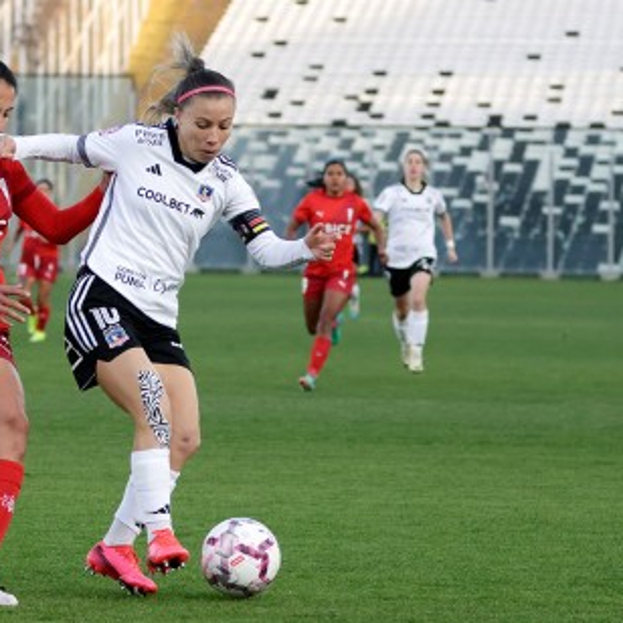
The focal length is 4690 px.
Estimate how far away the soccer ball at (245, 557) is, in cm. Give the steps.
Opposite edges: (200, 556), (281, 557)
True span ≈ 27.5 cm
Apparent span = √((281 - 200)² + (557 - 556)²) = 81 px
Distance = focal length · true span / apparent span = 4690 · 27.5 / 81 = 1592.3 cm
